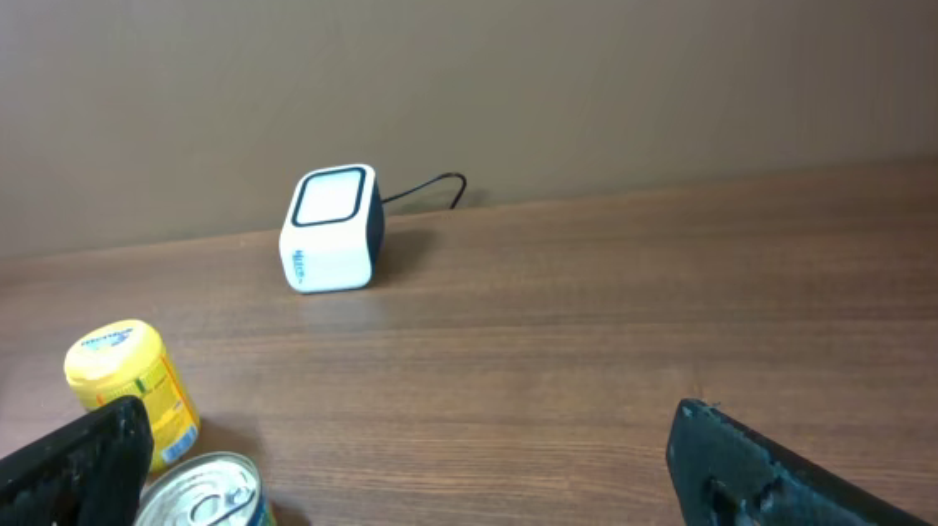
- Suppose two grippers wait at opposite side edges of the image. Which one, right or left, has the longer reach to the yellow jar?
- right
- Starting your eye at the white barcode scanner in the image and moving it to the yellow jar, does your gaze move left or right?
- left
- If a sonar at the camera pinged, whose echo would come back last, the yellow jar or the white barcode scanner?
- the white barcode scanner
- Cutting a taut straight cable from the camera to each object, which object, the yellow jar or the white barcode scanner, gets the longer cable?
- the white barcode scanner
